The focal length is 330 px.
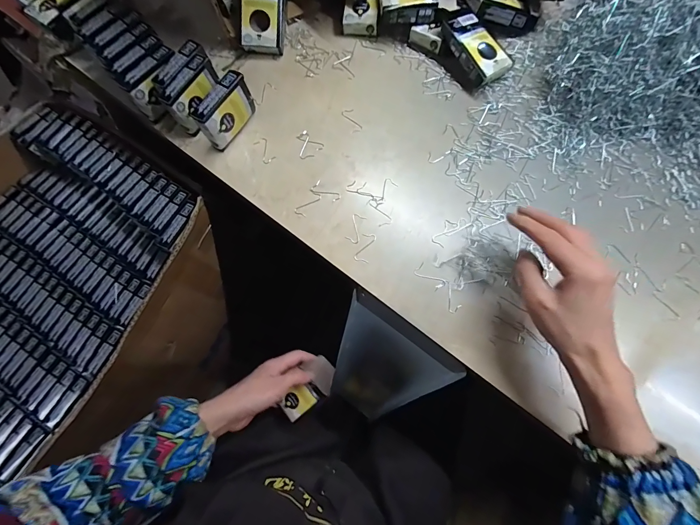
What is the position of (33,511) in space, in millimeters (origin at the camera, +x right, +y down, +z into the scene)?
(-267, 210, 280)

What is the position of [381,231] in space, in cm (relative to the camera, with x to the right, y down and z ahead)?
(3.6, -3.5, 38.3)

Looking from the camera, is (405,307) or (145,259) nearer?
(405,307)

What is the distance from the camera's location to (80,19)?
1.342ft

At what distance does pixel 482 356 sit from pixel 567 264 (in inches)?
5.05

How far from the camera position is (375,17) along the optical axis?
436mm

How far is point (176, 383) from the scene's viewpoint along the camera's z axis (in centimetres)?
58.4

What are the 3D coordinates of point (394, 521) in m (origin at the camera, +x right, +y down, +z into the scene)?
(0.061, 0.359, 0.460)

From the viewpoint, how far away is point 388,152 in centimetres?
41.4

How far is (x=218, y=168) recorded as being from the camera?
0.406m

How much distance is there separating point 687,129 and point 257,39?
542 mm

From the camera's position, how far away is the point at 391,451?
1.647ft

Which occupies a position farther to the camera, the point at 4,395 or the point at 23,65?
the point at 23,65

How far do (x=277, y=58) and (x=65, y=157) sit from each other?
36.3 centimetres

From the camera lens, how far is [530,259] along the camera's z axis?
0.978ft

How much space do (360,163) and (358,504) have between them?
436 mm

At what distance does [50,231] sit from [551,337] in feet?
2.318

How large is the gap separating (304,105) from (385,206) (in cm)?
17.9

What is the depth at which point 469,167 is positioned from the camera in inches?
15.90

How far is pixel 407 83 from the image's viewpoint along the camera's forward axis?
43.8cm

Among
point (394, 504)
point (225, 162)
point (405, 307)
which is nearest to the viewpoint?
point (405, 307)

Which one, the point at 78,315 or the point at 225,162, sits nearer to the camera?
the point at 225,162

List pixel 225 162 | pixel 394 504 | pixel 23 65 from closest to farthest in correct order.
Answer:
pixel 225 162, pixel 394 504, pixel 23 65
